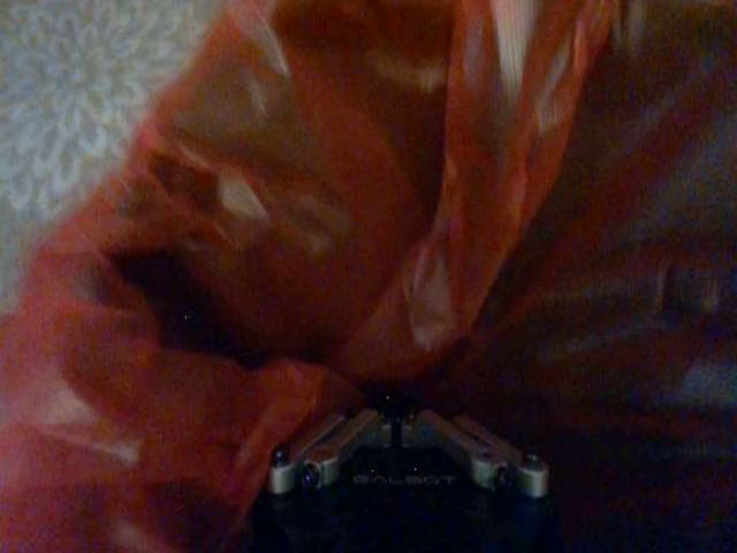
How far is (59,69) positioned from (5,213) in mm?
174

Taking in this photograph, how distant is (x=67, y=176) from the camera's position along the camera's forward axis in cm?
41.9

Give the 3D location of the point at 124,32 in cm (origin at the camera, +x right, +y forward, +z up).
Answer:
(-34.5, 51.5, 25.6)

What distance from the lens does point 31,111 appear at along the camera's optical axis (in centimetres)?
45.2

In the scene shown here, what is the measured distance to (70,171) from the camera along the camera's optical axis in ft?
1.383

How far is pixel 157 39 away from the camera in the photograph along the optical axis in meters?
0.514

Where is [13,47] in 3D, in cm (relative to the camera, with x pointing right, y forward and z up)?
(-47.2, 49.0, 22.7)

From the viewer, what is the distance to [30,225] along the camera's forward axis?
0.391 metres

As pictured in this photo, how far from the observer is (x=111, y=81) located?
0.479 m

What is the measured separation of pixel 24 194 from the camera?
40.6 cm

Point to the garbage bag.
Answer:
(380, 265)

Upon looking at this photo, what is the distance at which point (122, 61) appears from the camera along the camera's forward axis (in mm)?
494
